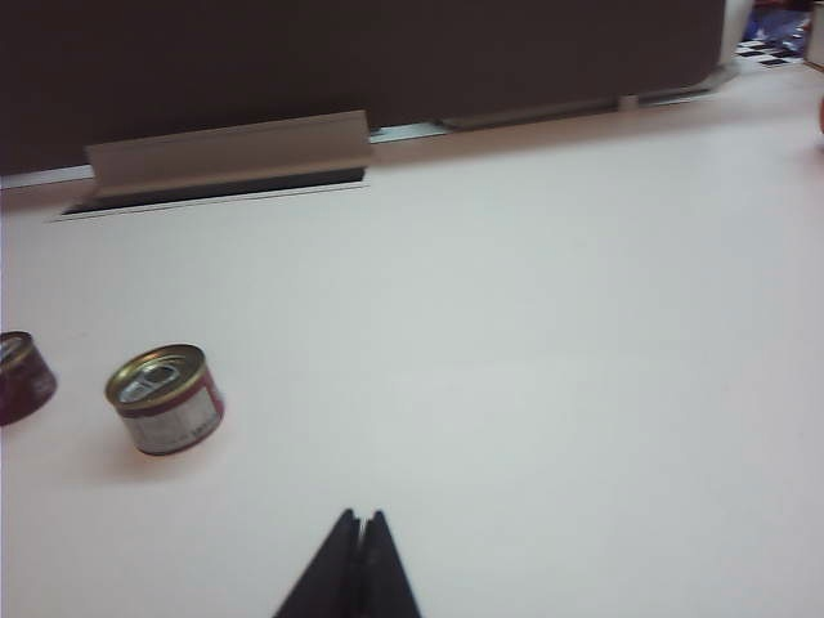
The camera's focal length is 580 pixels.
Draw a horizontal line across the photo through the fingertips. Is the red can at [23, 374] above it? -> Yes.
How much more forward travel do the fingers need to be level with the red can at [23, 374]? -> Only counting the approach direction, the red can at [23, 374] is forward of the fingertip plane by 226 mm.
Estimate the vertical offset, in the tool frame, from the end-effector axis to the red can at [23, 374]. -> The up/down move of the end effector in its own frame that lines it up with the red can at [23, 374] is 148 mm down.
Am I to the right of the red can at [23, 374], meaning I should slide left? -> Yes.
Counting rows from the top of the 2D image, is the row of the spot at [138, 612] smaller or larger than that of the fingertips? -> The row number is larger for the spot at [138, 612].
